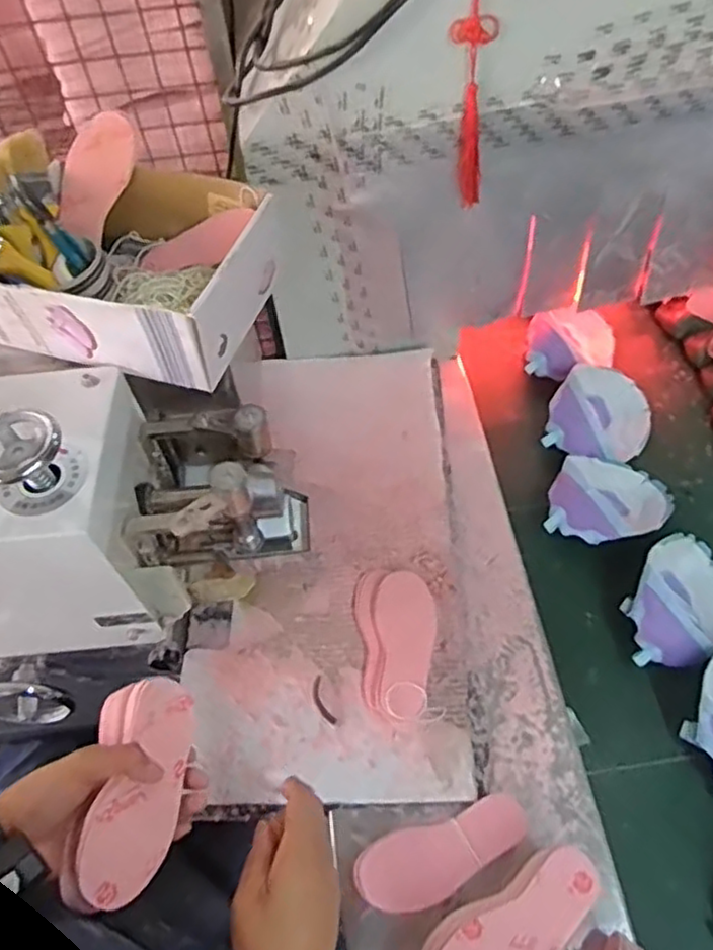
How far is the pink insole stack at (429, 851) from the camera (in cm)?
59.2
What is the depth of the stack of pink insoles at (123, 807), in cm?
50.7
